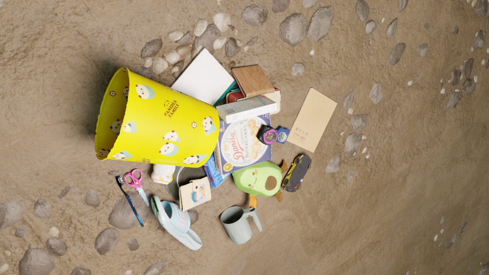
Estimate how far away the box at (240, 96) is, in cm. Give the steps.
Edges: (226, 102), (281, 99)
Actual size ≈ 17.3 cm
Size in pixels = √((281 − 226)² + (102 − 99)²) = 55 px
Focal length ≈ 350 px
Depth = focal length × actual size ÷ size in pixels = 350 × 17.3 ÷ 55 = 110.1 cm
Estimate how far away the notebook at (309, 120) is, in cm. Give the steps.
Edges: (324, 95), (299, 146)
Actual size ≈ 21.1 cm
Size in pixels = √((324 − 299)² + (146 − 95)²) = 57 px
Depth = focal length × actual size ÷ size in pixels = 350 × 21.1 ÷ 57 = 129.6 cm
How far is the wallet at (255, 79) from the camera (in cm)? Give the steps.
Edges: (231, 69), (274, 90)
Actual size ≈ 14.7 cm
Size in pixels = √((274 − 231)² + (90 − 69)²) = 48 px
Depth = focal length × actual size ÷ size in pixels = 350 × 14.7 ÷ 48 = 107.2 cm
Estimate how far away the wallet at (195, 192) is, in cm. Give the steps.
Edges: (179, 200), (210, 187)
Actual size ≈ 10.4 cm
Size in pixels = √((210 − 179)² + (200 − 187)²) = 34 px
Depth = focal length × actual size ÷ size in pixels = 350 × 10.4 ÷ 34 = 107.1 cm
